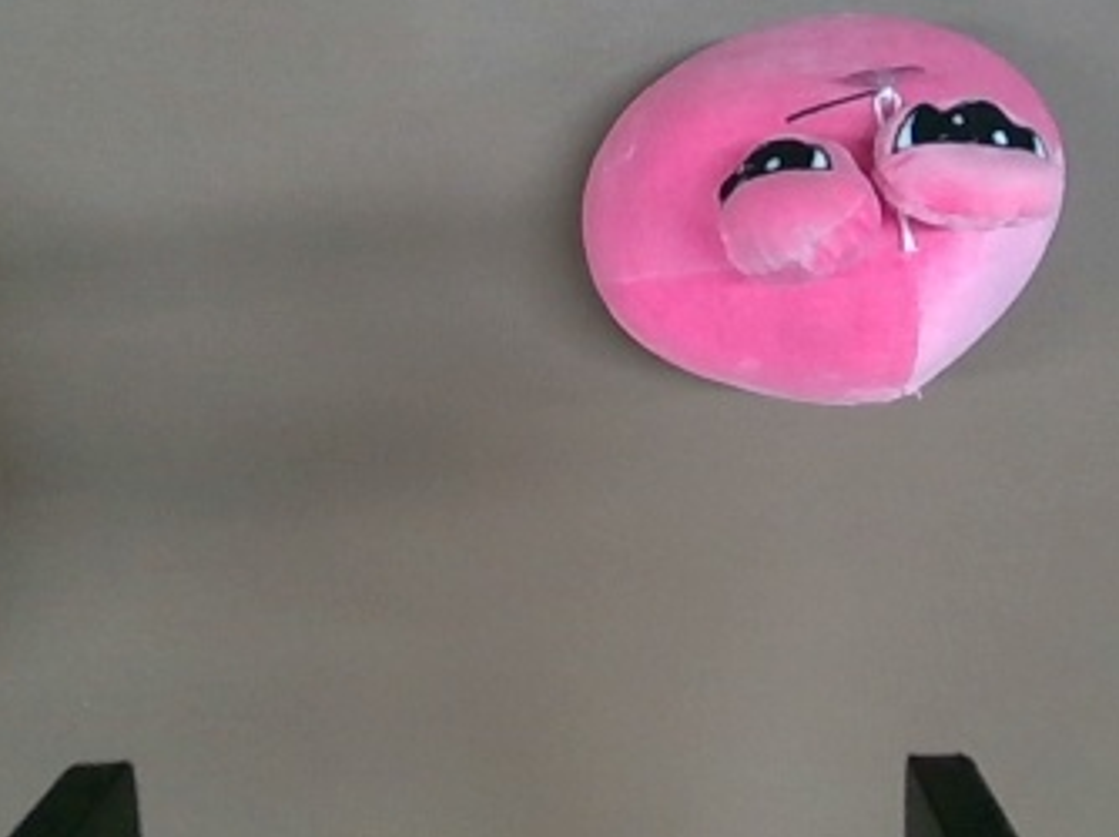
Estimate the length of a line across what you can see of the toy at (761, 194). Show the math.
Actual size ≈ 17.0 cm
Edge pixels: (596, 167), (1045, 242)
Size in pixels = √((1045 - 596)² + (242 - 167)²) = 455 px
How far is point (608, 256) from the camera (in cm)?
50.3
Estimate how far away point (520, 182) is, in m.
0.58
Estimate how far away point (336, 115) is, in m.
0.57
